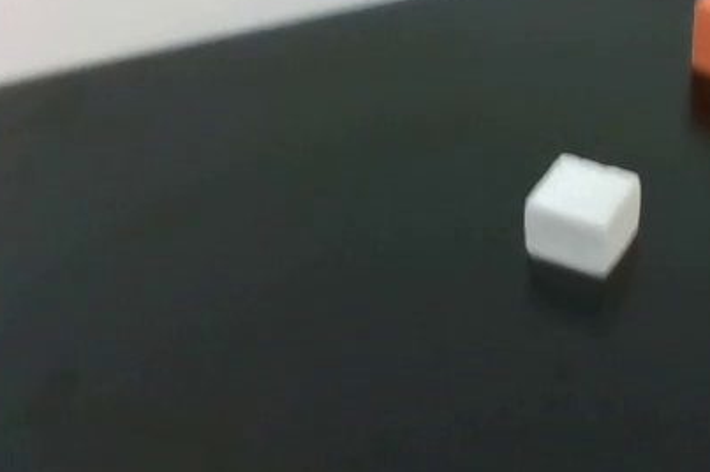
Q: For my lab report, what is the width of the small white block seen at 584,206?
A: 4.5 cm
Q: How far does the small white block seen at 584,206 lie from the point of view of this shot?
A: 40.3 cm
